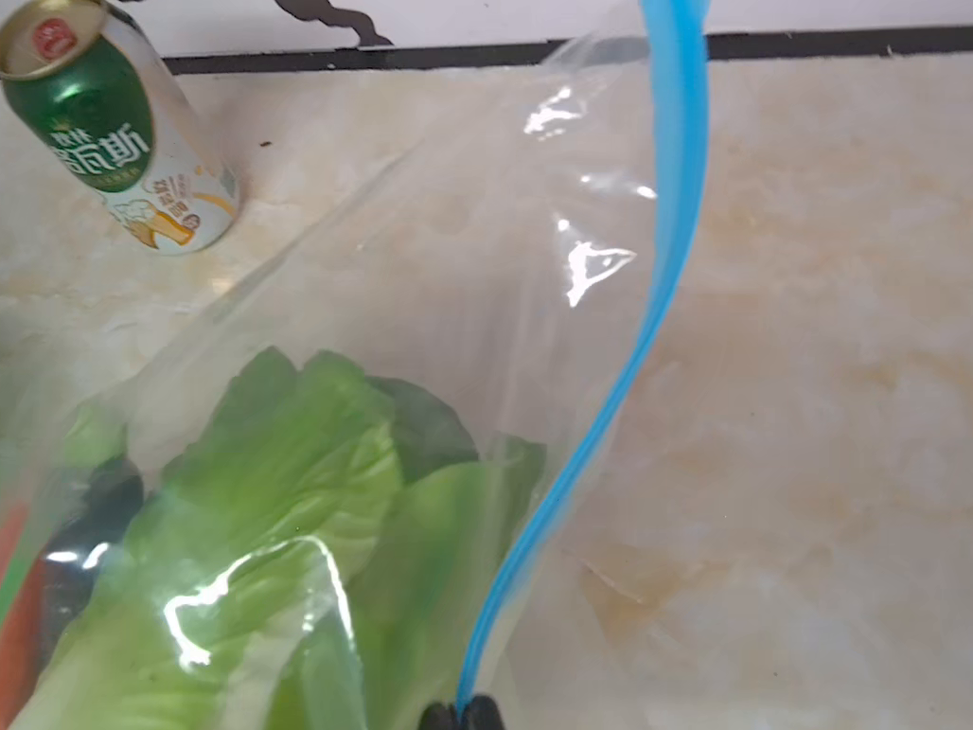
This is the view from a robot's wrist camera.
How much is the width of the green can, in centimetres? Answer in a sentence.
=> I'd say 6.1 centimeters.
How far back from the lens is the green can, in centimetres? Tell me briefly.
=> Maybe 26.6 centimeters.
